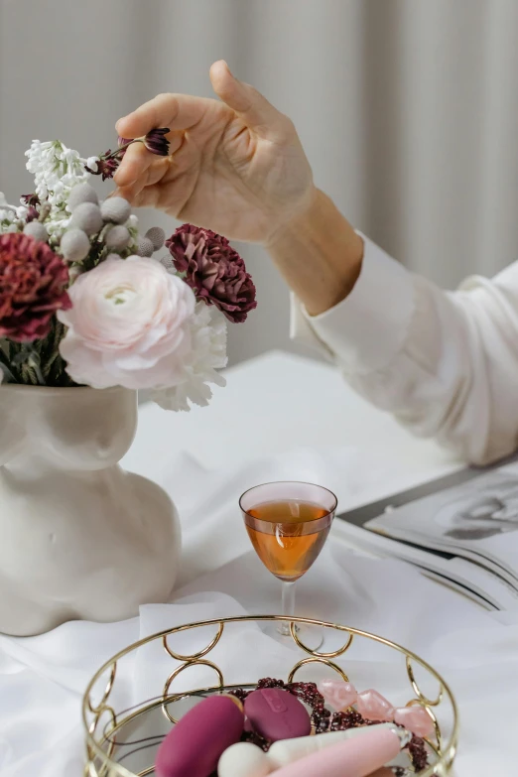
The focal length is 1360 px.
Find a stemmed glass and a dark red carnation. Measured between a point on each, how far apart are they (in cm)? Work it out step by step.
Stemmed glass: pixel (289, 537), depth: about 75.3 cm
Dark red carnation: pixel (213, 270), depth: about 72.7 cm
Gap across the image: about 15.1 cm
Depth gap = 75.3 - 72.7 = 2.6 cm
Distance = sqrt(gap across the image^2 + depth gap^2) = sqrt(15.1^2 + 2.6^2) = 15.3 cm
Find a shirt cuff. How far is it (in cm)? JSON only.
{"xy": [362, 317], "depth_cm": 109.5}
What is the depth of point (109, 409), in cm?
74.1
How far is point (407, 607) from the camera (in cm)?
81.9
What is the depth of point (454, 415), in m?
1.13
